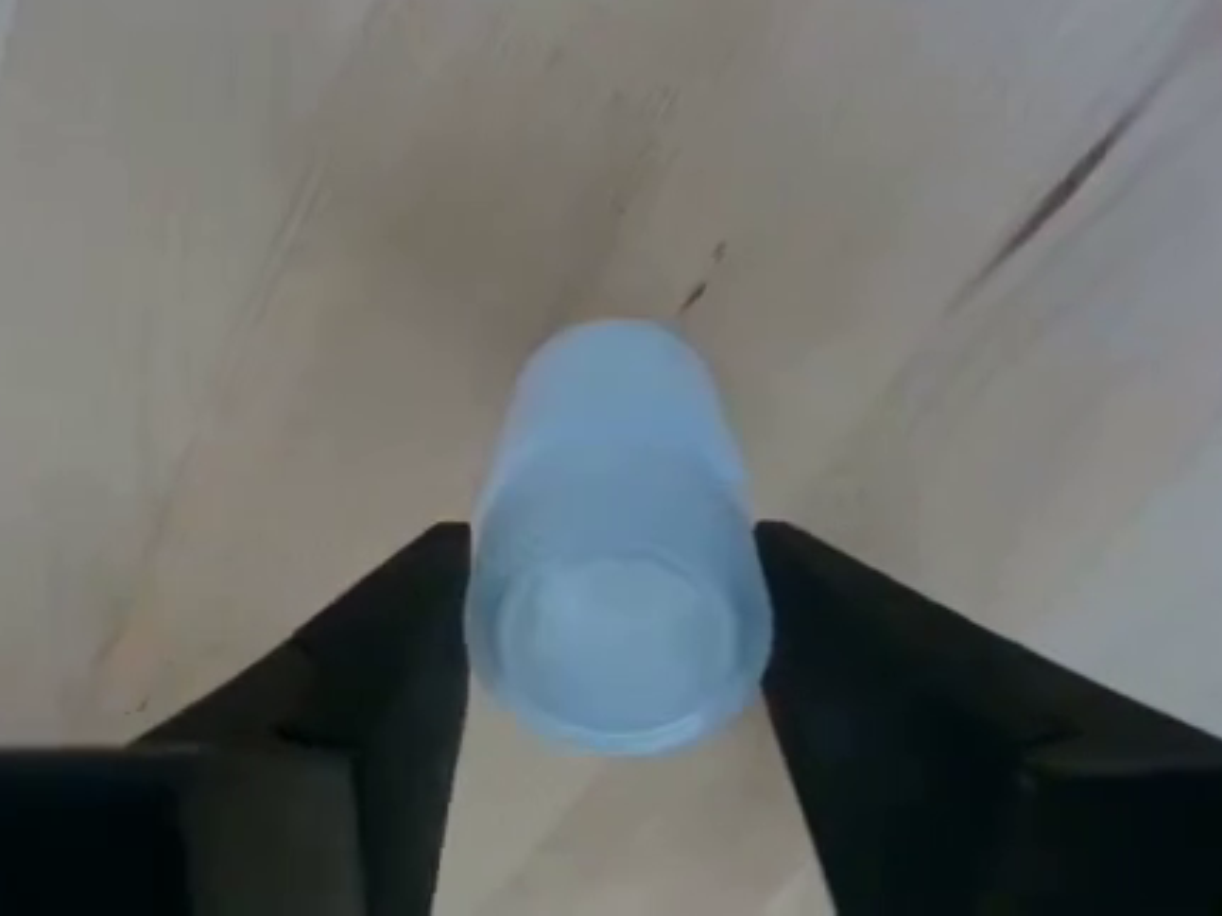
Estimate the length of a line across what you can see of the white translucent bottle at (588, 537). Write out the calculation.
True size ≈ 2.8 cm
Opposite edges: (474, 537), (749, 537)
Size in the image = 749 - 474 = 275 px
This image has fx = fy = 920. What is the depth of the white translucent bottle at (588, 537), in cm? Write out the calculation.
Distance from the camera = focal length · true size / size in the image = 920 · 2.8 / 275 = 9.4 cm
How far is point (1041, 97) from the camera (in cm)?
12.5
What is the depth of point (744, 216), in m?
0.135
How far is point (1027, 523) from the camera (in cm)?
14.9
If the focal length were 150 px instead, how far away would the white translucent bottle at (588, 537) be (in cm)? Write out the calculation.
Distance from the camera = focal length · true size / size in the image = 150 · 2.8 / 275 = 1.5 cm
